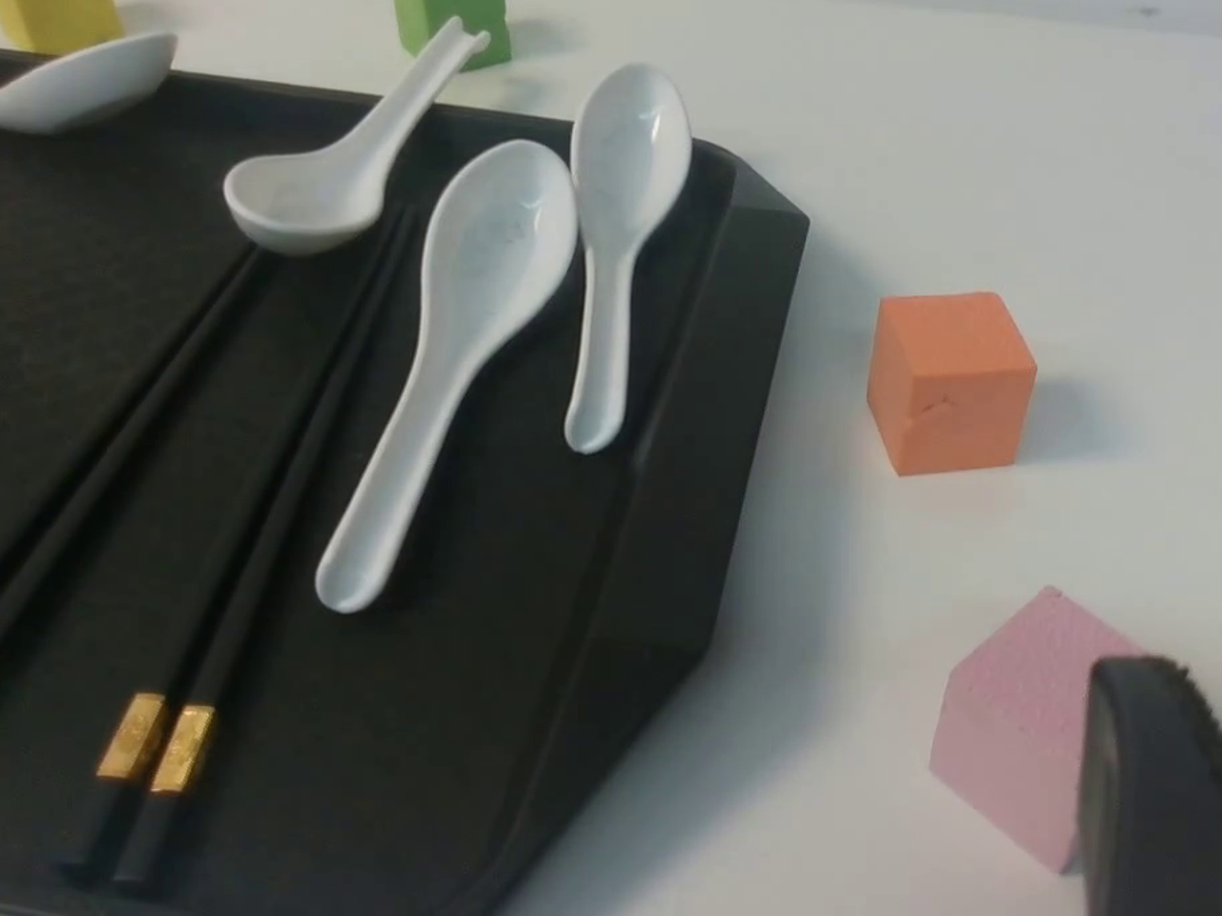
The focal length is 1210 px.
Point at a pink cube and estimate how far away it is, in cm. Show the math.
Location: (1027, 730)
Edges: (990, 822), (1070, 599)
Size in the image = √((1070 − 990)² + (822 − 599)²) = 237 px
True size ≈ 4.9 cm
Distance = focal length × true size ÷ size in the image = 1210 × 4.9 ÷ 237 = 25.0 cm
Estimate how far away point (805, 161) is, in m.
0.466
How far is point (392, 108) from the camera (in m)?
0.426
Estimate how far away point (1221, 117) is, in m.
0.491
